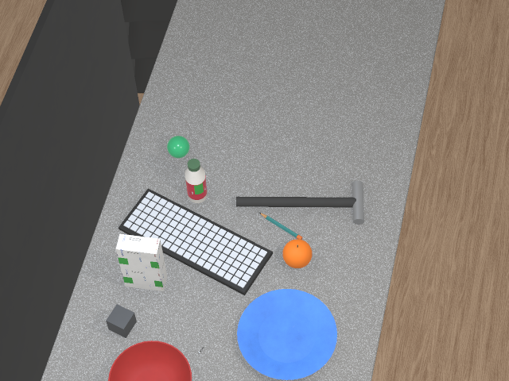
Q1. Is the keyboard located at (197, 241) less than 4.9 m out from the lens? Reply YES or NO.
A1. YES.

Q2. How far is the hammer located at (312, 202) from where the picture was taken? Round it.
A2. 2.8 m.

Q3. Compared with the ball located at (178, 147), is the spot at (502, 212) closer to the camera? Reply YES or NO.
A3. NO.

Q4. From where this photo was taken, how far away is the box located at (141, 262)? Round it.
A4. 2.6 m.

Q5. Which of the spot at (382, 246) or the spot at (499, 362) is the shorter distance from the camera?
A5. The spot at (382, 246).

